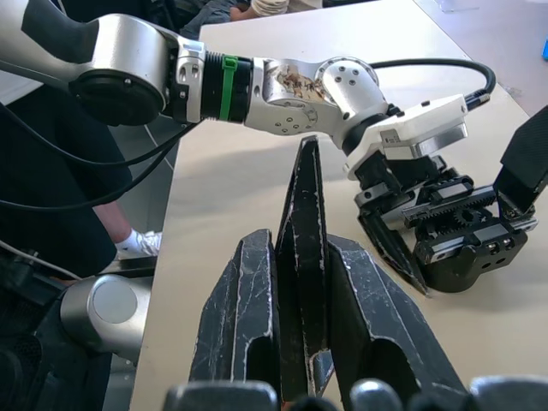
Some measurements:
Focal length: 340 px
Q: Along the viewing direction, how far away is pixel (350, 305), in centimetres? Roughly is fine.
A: 7
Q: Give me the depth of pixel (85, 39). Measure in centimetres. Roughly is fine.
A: 23
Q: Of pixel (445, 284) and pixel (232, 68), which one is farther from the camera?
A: pixel (232, 68)
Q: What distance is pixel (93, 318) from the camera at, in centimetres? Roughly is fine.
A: 37
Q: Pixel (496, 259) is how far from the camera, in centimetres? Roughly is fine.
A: 21
